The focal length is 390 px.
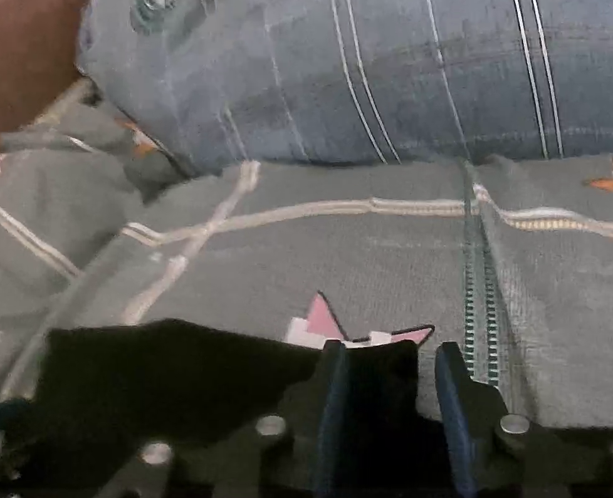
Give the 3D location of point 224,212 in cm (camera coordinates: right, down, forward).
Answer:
(-7.8, -3.4, 35.7)

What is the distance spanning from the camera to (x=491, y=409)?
0.080 m

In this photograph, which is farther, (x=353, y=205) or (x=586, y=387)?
(x=353, y=205)

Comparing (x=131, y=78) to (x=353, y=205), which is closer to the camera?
(x=353, y=205)

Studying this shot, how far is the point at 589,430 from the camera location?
0.317ft

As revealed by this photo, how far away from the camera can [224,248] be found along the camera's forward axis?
0.301m

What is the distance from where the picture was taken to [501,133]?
0.286 metres

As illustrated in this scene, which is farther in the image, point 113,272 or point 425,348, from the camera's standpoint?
point 113,272

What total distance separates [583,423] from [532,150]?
251mm

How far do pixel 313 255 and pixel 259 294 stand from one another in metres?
0.042

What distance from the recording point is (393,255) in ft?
0.716

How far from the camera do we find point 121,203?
1.410 ft

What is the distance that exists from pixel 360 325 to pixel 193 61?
0.366m

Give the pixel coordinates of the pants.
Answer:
(178, 379)

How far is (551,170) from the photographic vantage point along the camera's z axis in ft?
0.818

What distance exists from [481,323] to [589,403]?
6.3cm

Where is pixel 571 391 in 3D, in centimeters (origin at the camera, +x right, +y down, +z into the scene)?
(9.8, 5.6, 11.5)

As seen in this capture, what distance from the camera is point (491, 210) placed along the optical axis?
0.679ft
